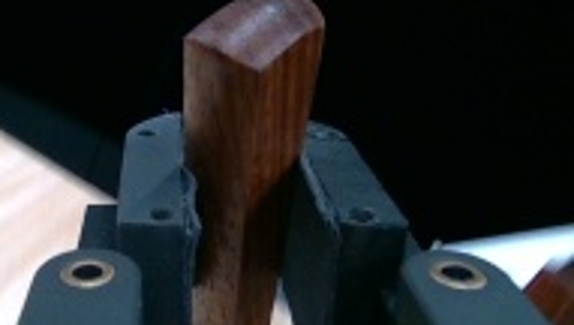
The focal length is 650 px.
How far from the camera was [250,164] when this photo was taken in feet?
0.278

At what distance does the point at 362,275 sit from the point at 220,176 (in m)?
0.022

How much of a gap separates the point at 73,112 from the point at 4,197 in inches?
37.58

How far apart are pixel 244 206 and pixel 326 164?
0.013 meters

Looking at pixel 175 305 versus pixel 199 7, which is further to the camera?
pixel 199 7

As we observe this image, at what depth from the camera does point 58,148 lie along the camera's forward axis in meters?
1.298

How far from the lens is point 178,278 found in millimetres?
78

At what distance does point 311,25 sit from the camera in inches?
3.33

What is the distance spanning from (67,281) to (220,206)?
27 millimetres

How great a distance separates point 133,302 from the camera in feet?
0.211

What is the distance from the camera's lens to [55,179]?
47.8 cm

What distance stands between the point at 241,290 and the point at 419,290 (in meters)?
0.032

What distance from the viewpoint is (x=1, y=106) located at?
133.5cm

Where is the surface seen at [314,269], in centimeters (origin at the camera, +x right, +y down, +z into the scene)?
(0.3, 1.4, 8.5)

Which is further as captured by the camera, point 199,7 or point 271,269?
point 199,7

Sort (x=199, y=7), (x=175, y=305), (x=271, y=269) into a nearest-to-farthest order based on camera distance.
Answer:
1. (x=175, y=305)
2. (x=271, y=269)
3. (x=199, y=7)

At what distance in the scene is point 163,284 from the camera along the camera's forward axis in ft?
0.255

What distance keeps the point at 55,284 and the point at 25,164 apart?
0.448m

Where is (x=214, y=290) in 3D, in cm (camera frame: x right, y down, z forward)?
(-1.1, 1.9, 9.6)

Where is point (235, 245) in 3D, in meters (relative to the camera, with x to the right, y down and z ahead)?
(-0.007, 0.011, 0.091)

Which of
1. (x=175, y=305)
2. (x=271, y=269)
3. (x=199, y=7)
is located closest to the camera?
(x=175, y=305)

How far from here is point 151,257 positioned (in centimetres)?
7.6
